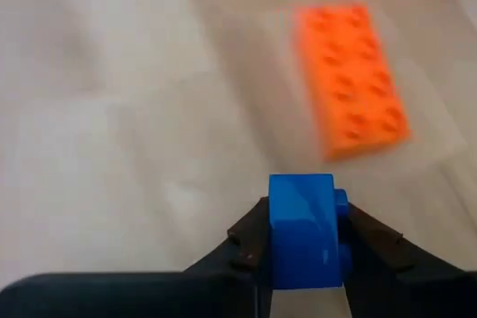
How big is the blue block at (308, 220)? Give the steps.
Real size ≈ 3.1 cm
Endpoints: (307, 174), (310, 288)
Size in the image = √((310 - 307)² + (288 - 174)²) = 114 px
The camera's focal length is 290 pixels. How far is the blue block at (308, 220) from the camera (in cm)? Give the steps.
Depth = focal length × real size / size in the image = 290 × 3.1 / 114 = 7.9 cm
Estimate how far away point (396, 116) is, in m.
0.11
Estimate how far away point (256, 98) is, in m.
0.13
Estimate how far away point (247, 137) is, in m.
0.12
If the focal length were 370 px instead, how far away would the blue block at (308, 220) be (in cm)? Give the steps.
Depth = focal length × real size / size in the image = 370 × 3.1 / 114 = 10.1 cm
